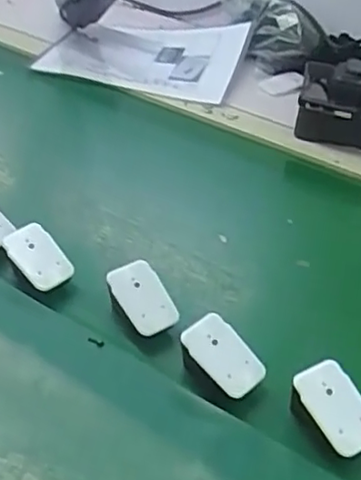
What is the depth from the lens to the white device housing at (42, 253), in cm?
60.1
